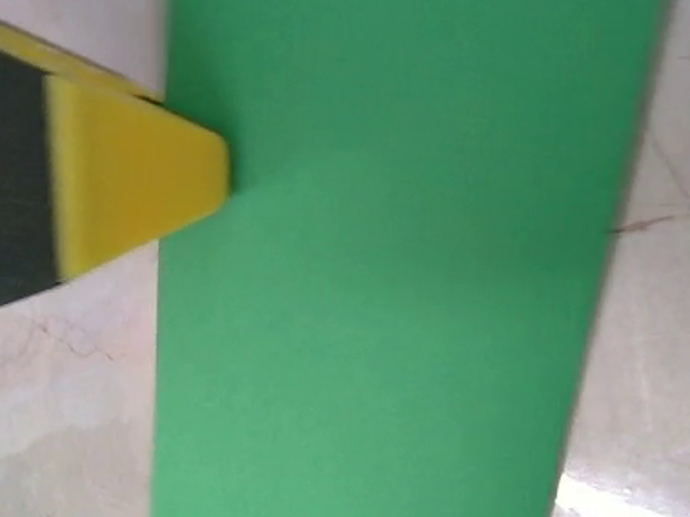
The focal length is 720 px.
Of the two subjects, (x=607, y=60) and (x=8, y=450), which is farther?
(x=8, y=450)

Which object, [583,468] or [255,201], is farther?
[255,201]

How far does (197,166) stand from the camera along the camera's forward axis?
14.7cm

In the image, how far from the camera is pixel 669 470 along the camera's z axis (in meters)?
0.134

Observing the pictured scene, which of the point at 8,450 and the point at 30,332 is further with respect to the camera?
the point at 8,450

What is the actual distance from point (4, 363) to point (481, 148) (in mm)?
269

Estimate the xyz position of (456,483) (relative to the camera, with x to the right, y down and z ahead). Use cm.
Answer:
(2.5, 5.1, 16.0)

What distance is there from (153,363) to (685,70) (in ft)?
0.617

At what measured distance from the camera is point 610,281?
0.460 ft

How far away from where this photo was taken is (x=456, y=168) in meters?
0.151

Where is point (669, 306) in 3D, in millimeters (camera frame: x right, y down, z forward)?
(61, 9, 133)

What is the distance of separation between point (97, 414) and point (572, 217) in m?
0.207

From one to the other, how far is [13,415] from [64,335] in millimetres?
70

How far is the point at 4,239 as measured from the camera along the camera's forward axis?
12.5 cm

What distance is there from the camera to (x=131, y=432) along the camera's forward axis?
0.260m

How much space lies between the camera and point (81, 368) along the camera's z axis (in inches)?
11.09

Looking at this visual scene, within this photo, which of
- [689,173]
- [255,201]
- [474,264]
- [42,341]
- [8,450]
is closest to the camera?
[689,173]

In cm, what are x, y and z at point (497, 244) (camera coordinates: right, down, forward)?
(3.2, -0.3, 14.9)

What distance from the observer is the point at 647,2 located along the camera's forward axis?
133mm

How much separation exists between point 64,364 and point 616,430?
0.226 m

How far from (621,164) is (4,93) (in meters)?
0.111

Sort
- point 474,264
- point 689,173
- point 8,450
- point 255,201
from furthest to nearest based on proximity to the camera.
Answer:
1. point 8,450
2. point 255,201
3. point 474,264
4. point 689,173

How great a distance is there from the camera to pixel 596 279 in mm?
142
